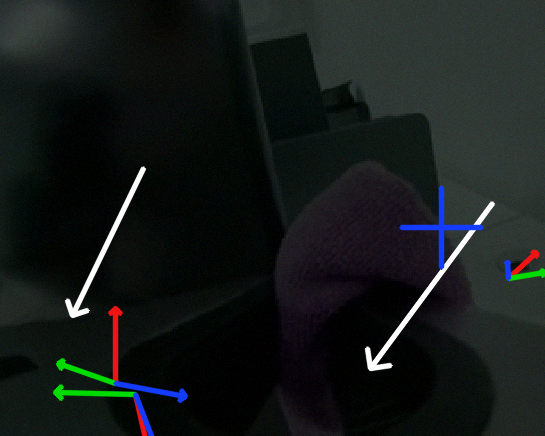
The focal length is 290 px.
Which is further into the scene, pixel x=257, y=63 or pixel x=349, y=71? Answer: Pixel x=349, y=71
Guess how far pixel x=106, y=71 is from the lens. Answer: 117 mm
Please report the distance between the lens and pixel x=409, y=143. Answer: 444 mm
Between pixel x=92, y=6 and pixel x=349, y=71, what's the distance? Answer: 2135 mm
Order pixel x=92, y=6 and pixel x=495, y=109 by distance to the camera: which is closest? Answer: Pixel x=92, y=6
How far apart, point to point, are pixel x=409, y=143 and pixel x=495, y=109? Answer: 338 mm
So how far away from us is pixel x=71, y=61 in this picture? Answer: 117 mm
